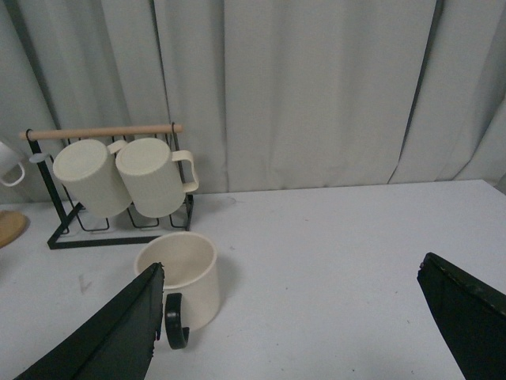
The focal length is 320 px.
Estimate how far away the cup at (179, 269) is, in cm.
38.8
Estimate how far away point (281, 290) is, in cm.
42.8
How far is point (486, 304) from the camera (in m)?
0.074
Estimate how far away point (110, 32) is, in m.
0.451
